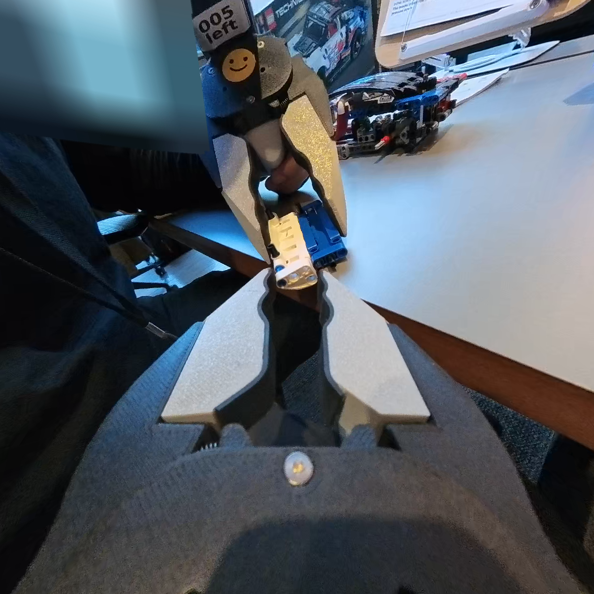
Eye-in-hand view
Operator: I want to know how far the spot at pixel <239, 264> is from the camera. (Unit: mm) Digits only.
Robot: 235
Operator: what depth is the spot at pixel <424, 53> at
(Unit: mm) Digits only.
Robot: 471
Operator: Distance of the spot at pixel <283, 90> from the lens? (Unit: mm) Digits only.
Robot: 177
Operator: Which is the more faraway one, the spot at pixel <402, 112> or the spot at pixel <101, 353>?
Robot: spot at pixel <402, 112>
